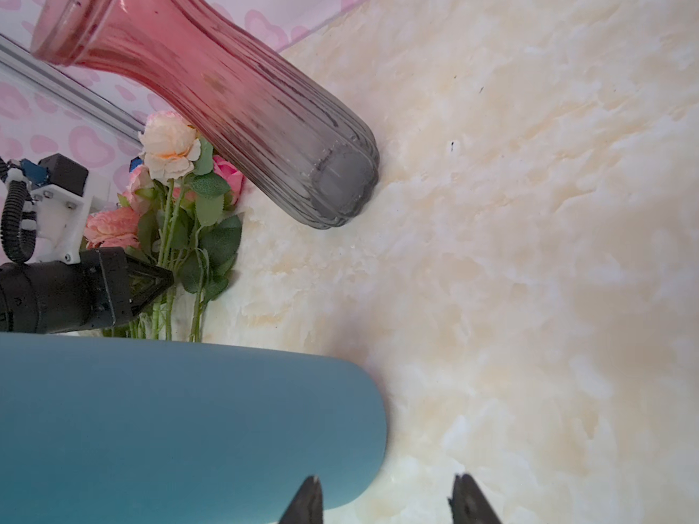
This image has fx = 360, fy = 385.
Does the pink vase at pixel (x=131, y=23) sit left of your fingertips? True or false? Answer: true
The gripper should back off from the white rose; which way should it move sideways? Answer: right
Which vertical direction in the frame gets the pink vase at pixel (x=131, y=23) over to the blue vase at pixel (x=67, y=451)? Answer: down
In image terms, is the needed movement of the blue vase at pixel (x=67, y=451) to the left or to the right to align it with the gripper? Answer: right
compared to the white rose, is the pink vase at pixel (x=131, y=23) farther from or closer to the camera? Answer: closer
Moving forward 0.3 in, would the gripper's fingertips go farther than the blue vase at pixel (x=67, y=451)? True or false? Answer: false
